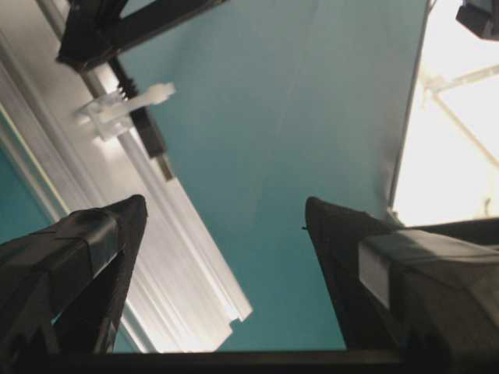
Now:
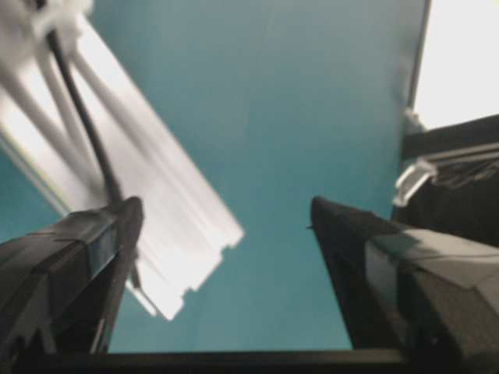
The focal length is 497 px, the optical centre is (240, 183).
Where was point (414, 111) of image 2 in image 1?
[393, 209]
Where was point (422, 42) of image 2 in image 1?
[401, 148]
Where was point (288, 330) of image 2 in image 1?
out of view
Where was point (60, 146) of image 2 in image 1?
hidden
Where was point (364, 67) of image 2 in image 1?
[354, 166]
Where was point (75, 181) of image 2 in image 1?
hidden
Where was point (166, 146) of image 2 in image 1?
[193, 221]
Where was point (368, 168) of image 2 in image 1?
hidden
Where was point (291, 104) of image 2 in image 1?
[292, 193]
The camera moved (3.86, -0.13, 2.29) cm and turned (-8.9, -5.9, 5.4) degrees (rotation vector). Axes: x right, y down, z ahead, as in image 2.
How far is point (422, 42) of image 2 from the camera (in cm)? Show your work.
In image 1: (401, 148)
Lens distortion: small
Corrected for the turn = (401, 148) rotated by (8.9, 5.9, -5.4) degrees = (457, 47)
Parallax in x = 457 - 422 = 35 px
Pixels from centre = 457 - 240 = 217 px
Depth = (focal length × move right - pixels from centre × move ahead) / parallax = (497 × 3.86 - 217 × 2.29) / 35 = (1918.42 - 496.93) / 35 = 1421.49 / 35 = 40.6 cm
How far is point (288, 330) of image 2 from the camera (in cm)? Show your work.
In image 1: out of view, so can't triangulate
Depth ≈ 30.4 cm
